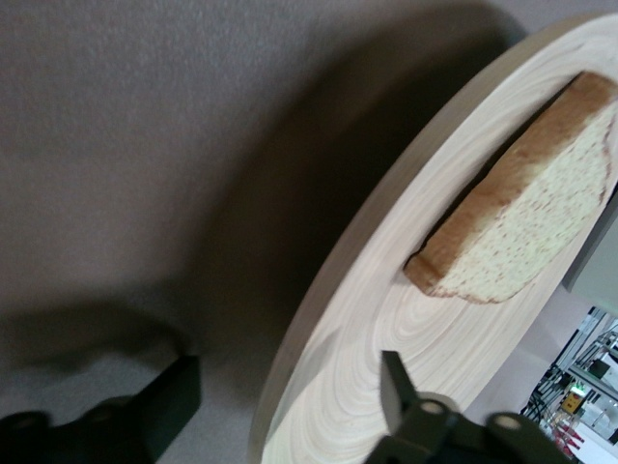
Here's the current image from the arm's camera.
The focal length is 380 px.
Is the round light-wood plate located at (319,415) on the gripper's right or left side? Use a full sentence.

The round light-wood plate lies to the gripper's right.

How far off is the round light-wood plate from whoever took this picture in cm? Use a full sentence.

Looking through the camera, the round light-wood plate is about 18.0 cm away.

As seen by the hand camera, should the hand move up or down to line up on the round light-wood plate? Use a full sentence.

In the wrist camera image, pointing straight at the round light-wood plate requires the gripper to move down.

